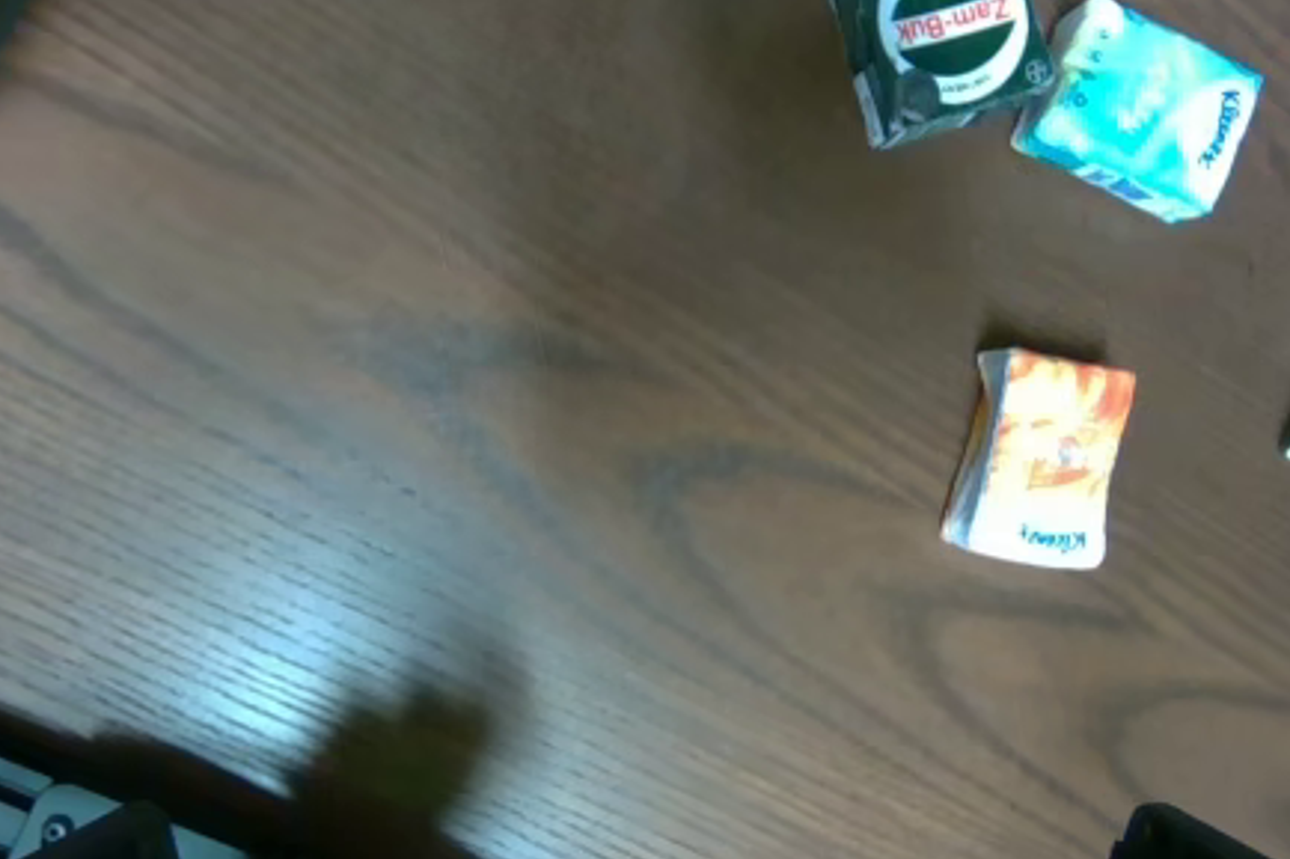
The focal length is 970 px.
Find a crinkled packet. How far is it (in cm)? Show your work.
Location: (1056, 405)
Endpoints: (1019, 559), (1059, 361)
Size in the image = sqrt((1059 - 1019)^2 + (559 - 361)^2) = 202 px
Physical size: about 7.1 cm
Depth = focal length * physical size / size in the image = 970 * 7.1 / 202 = 34.1 cm
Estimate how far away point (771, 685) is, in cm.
36.1
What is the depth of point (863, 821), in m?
0.37
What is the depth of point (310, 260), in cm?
32.3
